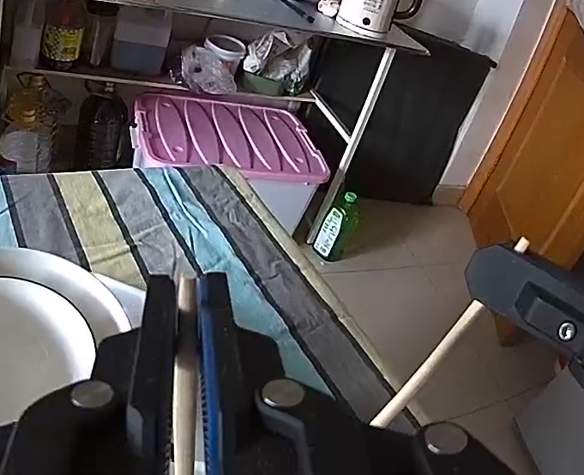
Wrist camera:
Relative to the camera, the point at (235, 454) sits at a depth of 7.7 centimetres.
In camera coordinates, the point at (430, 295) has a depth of 176.1 centimetres.
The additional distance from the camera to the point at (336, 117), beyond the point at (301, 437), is 152.0 centimetres.
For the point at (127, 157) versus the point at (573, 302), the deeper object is the point at (127, 157).
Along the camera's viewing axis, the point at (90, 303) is 32.3 centimetres out.
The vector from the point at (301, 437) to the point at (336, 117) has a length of 157.6 centimetres.
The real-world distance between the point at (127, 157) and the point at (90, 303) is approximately 127.8 centimetres.
